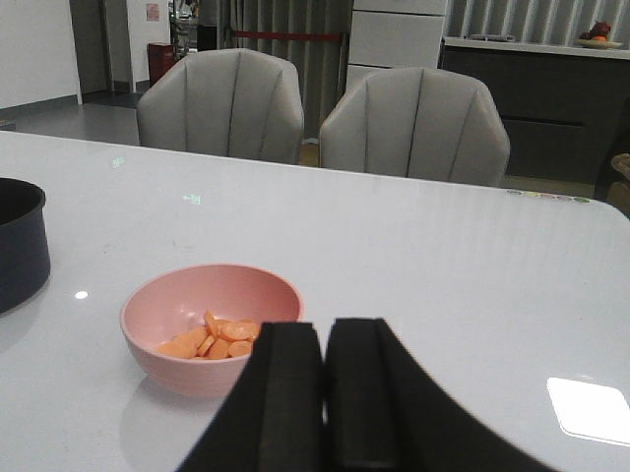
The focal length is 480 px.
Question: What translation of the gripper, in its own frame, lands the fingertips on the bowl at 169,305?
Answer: Left by 0.127 m, down by 0.140 m and forward by 0.267 m

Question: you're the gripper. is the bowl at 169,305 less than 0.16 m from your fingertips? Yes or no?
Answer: No

